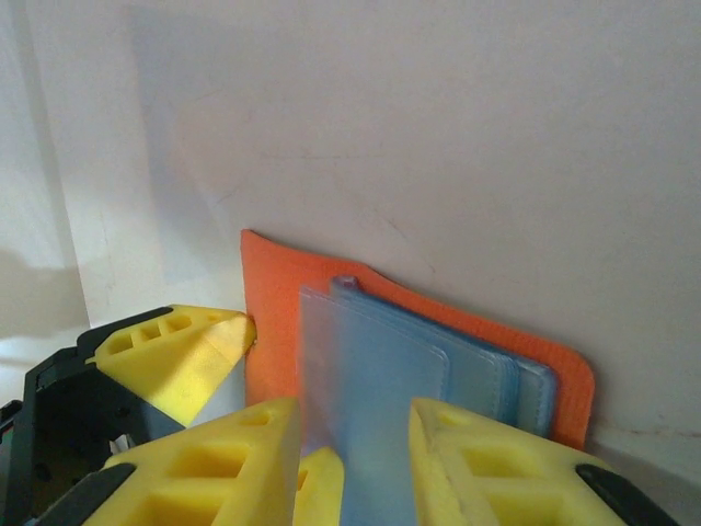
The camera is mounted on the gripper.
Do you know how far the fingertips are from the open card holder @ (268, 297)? Approx. 9.1 cm
